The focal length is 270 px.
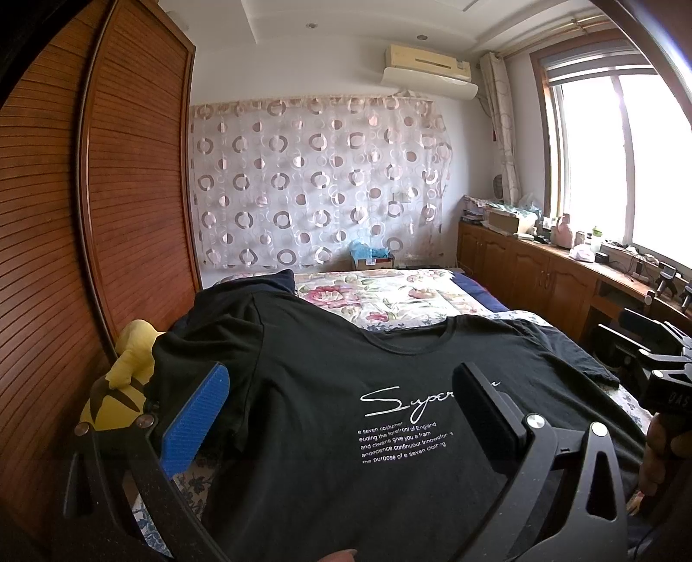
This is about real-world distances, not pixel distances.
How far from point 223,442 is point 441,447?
21.2 cm

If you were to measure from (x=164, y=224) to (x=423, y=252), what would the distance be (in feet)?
6.533

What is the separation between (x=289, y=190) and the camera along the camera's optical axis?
197.8cm

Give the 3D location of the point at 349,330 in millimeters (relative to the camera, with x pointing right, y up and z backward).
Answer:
(17, -59, -414)

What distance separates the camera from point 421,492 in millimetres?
181

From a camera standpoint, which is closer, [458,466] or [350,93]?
[458,466]

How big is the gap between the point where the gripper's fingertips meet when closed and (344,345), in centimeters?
24.8

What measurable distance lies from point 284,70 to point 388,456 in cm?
243.4

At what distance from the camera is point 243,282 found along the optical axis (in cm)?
40.5

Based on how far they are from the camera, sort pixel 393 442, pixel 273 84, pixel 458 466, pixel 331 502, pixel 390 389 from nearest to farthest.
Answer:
1. pixel 331 502
2. pixel 458 466
3. pixel 393 442
4. pixel 390 389
5. pixel 273 84

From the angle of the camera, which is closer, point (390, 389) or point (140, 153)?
point (390, 389)

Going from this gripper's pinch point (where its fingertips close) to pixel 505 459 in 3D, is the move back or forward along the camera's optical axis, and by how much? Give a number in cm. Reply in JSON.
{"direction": "back", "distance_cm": 7.3}

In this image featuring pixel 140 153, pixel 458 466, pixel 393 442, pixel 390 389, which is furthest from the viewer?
pixel 140 153

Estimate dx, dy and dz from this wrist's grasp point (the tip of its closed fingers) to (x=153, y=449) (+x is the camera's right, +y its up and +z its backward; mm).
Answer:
(-52, -10, 78)

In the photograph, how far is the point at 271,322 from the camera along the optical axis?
1.037ft

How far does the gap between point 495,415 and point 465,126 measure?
2.648m

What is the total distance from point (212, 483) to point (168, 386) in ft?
0.344

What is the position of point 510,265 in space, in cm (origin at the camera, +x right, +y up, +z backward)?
(119.6, 18.1, -158.9)

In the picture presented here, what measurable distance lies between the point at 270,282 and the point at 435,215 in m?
2.115

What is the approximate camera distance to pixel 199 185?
1855 mm

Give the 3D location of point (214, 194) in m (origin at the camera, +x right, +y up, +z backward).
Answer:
(-1.004, 0.786, -1.904)

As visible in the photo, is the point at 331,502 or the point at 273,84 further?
the point at 273,84

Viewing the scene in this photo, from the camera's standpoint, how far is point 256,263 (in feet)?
7.050

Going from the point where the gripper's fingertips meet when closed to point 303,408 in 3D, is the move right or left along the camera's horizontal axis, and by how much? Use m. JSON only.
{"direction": "left", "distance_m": 0.034}

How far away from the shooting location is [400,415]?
0.278 meters

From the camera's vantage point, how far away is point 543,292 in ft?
4.236

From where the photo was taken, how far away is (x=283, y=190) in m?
1.973
